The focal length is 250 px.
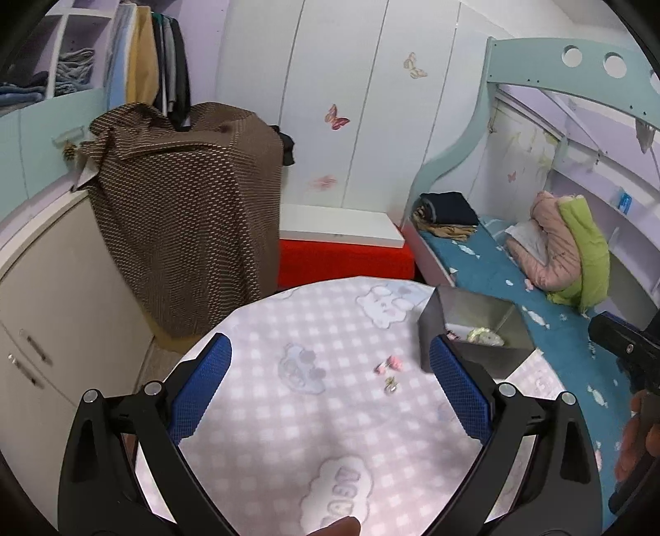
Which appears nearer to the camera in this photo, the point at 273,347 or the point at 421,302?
the point at 273,347

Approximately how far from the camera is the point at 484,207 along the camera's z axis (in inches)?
57.21

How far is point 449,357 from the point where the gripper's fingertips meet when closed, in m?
0.063

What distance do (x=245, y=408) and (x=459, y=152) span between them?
152.0 cm

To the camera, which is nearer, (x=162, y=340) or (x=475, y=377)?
(x=475, y=377)

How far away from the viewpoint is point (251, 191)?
635 millimetres

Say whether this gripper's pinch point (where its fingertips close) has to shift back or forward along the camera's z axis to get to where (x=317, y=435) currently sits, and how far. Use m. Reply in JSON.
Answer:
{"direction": "forward", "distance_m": 0.069}

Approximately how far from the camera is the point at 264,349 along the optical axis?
0.271 metres

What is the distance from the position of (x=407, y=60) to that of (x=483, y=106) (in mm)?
509

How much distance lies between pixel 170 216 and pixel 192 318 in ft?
1.152

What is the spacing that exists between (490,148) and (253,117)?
135.1cm

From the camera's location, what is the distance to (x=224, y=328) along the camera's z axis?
0.927 ft

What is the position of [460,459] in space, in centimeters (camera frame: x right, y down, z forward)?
(13.5, 20.3, 18.0)

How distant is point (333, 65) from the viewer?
933 mm

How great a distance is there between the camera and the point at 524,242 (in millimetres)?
1112

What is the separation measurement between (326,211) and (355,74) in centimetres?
75.3

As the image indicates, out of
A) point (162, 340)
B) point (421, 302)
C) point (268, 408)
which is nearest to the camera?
point (268, 408)

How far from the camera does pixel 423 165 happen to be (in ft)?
4.182

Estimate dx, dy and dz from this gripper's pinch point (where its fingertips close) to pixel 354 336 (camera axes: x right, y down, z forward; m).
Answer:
(0.031, 0.054, 0.177)

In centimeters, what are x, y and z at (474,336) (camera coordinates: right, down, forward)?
(21.3, 10.5, 32.0)

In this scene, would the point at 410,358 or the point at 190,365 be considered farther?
the point at 410,358

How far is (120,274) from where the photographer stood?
629 millimetres

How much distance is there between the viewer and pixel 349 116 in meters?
1.106

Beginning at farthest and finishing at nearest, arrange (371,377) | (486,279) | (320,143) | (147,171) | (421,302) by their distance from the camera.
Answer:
(320,143)
(486,279)
(147,171)
(421,302)
(371,377)

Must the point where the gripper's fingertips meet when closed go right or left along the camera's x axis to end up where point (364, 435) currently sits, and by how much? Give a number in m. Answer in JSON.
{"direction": "right", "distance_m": 0.033}

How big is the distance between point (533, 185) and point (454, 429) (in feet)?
6.375

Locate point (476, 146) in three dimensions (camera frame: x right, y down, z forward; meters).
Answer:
(0.851, -0.696, 1.183)
